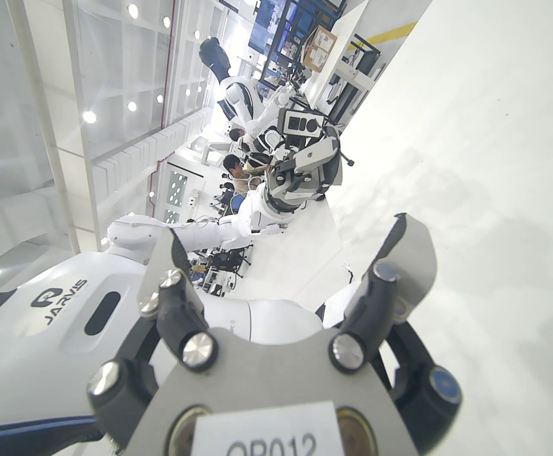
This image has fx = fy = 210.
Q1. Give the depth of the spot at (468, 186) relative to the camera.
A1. Roughly 0.7 feet.

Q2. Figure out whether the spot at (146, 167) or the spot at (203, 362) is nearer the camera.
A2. The spot at (203, 362).

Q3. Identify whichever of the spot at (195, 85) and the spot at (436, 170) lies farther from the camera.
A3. The spot at (195, 85).

